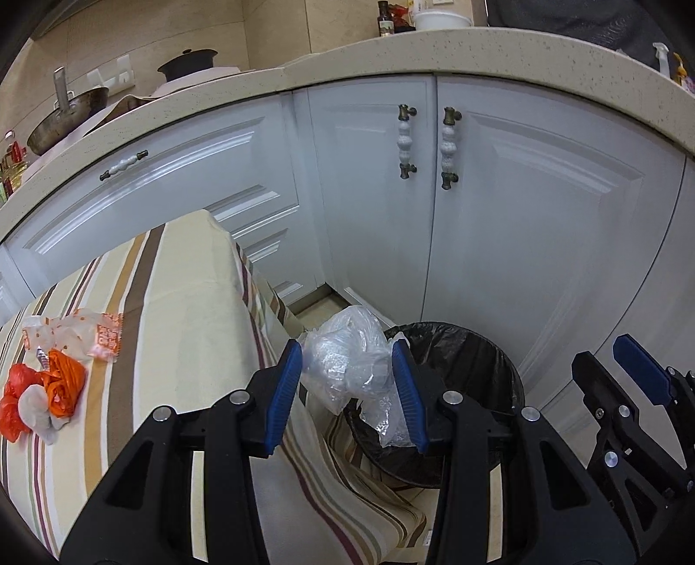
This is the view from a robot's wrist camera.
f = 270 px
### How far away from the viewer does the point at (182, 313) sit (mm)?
186

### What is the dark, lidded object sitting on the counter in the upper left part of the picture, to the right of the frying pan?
A black cooking pot

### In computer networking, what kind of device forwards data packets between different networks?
A router

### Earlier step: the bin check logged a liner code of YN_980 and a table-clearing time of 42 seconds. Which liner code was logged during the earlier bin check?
The logged liner code was YN_980.

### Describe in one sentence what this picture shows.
In a kitchen with white cabinets, a gripper with blue-lined fingers holds a crumpled see-through bag near a black-lined bin, beside a table with a striped cloth and more crumpled bags on it.

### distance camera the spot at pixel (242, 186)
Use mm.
585

